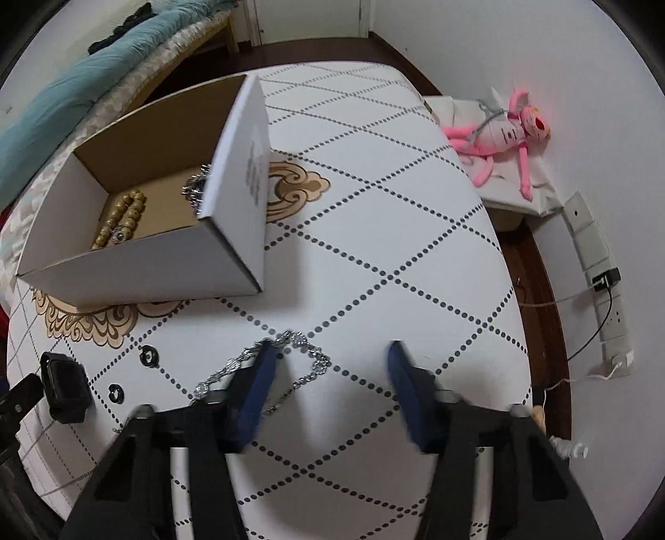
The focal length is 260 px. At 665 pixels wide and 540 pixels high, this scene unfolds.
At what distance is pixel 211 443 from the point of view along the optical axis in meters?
0.056

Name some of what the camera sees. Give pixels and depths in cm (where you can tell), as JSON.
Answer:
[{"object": "pink plush toy", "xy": [498, 137], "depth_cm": 46.6}, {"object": "watch", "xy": [65, 388]}, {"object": "beads", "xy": [123, 218], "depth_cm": 15.8}, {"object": "silver chain", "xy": [299, 340]}, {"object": "box", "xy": [233, 249], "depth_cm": 9.2}]

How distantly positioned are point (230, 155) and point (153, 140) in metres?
0.128

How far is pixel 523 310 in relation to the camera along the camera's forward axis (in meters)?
0.569

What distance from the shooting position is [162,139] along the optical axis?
14.1 centimetres

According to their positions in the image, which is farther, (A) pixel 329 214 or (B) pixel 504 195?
(B) pixel 504 195

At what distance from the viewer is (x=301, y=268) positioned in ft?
0.467

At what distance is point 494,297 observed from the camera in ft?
0.438

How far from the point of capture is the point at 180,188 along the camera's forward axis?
16.5 centimetres

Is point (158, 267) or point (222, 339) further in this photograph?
point (222, 339)

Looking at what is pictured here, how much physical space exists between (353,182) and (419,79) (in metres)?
1.337

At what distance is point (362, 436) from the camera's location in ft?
0.361

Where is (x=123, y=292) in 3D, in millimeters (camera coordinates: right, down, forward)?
(-124, 6, 116)

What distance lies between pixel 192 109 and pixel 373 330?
0.185 metres

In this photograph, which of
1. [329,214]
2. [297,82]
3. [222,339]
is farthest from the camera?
[297,82]

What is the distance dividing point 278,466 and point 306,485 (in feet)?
0.058

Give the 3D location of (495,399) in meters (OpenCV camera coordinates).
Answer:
(0.094, 0.067, 0.112)

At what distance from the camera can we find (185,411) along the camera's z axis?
68 millimetres
